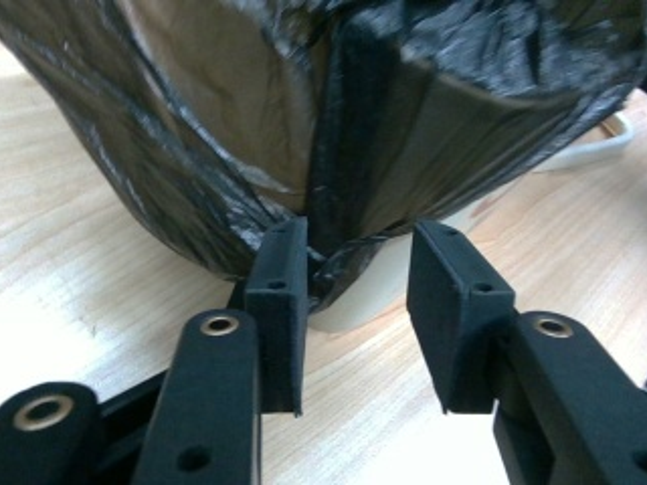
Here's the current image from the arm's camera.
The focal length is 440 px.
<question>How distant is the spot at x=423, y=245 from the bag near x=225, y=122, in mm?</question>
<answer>~71 mm.</answer>
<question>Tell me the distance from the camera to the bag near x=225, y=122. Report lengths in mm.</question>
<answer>~131 mm.</answer>
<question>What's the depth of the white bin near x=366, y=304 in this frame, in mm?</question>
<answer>~206 mm.</answer>
